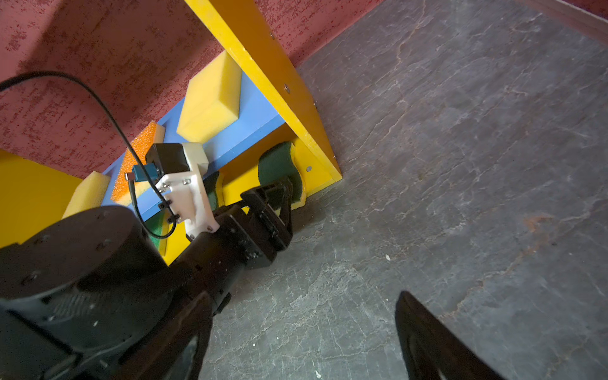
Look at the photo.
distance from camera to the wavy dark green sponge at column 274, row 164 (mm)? About 344 millimeters from the camera.
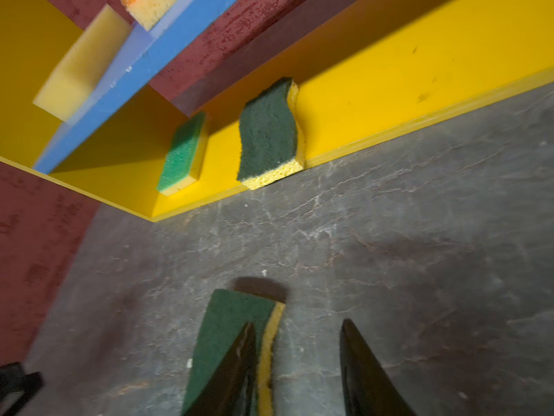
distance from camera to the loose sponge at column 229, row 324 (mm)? About 180 millimeters from the camera.
